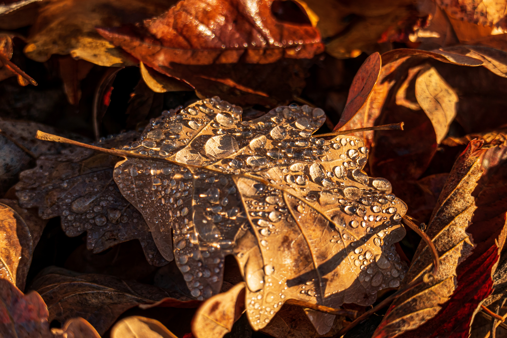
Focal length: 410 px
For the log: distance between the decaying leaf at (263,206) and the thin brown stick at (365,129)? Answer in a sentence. The vector from the decaying leaf at (263,206) to the thin brown stick at (365,129) has a length of 3.7 centimetres.
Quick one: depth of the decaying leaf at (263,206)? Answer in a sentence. The depth of the decaying leaf at (263,206) is 10.0 centimetres.
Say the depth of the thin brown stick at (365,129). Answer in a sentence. The camera is separated from the thin brown stick at (365,129) by 11.4 centimetres.
